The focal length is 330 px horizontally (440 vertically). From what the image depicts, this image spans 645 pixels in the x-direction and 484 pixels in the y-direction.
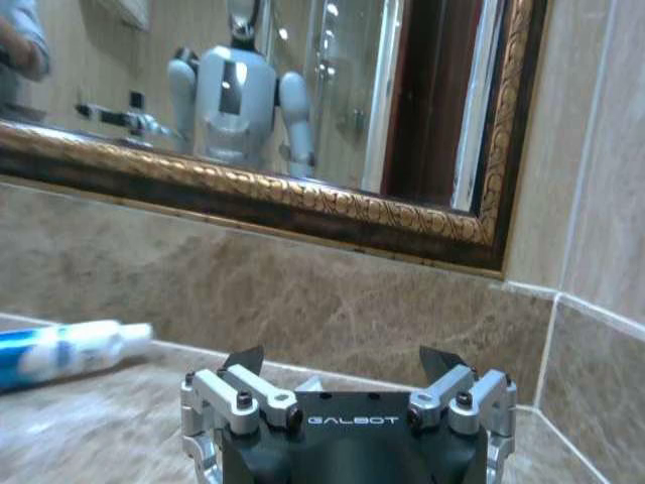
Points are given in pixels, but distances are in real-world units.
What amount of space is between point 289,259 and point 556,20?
0.40 metres

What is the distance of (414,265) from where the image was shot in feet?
1.36

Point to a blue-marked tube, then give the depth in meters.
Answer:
(72,349), 0.314 meters

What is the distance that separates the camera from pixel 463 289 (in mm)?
421

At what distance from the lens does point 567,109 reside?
41.8 centimetres

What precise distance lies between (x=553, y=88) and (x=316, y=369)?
0.40m

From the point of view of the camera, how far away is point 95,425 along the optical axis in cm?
27.8

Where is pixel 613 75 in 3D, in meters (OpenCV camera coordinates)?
(0.351, -0.159, 0.397)

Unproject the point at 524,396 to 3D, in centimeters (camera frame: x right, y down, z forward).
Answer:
(26.9, 14.9, 44.0)

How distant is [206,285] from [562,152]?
1.561 ft

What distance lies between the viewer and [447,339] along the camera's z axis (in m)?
0.43

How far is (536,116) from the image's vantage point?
1.359 feet

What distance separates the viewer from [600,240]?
1.276 feet

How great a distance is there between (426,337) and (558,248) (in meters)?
0.20

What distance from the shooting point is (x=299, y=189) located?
1.284 feet
